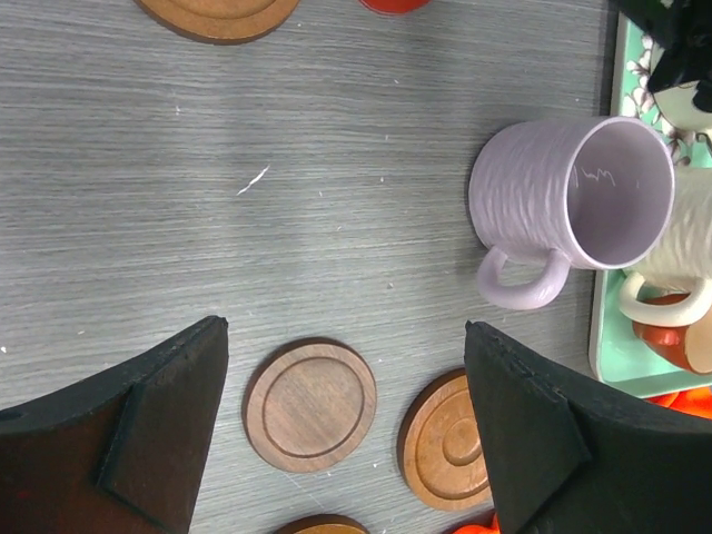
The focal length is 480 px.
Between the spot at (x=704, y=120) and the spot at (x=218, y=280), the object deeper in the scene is the spot at (x=704, y=120).
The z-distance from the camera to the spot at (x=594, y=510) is 7cm.
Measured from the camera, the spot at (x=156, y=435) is 10cm away.
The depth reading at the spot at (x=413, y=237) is 33cm.
